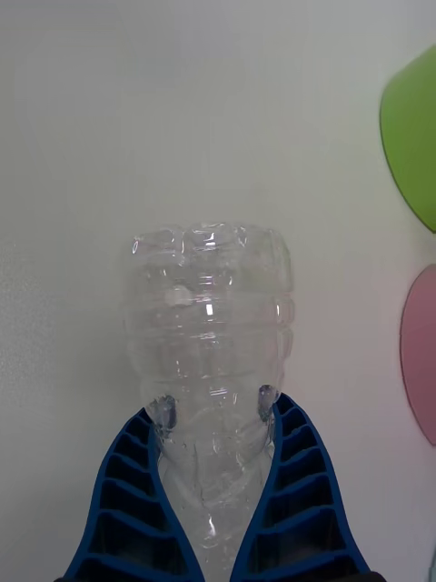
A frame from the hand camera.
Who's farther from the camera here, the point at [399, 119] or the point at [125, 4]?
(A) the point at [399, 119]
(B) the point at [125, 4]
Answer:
A
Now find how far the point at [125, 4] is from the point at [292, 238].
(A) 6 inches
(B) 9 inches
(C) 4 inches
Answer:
A
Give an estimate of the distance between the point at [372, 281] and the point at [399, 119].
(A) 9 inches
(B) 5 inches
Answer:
B
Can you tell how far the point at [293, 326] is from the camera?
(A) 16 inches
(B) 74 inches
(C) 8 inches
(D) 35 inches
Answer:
C
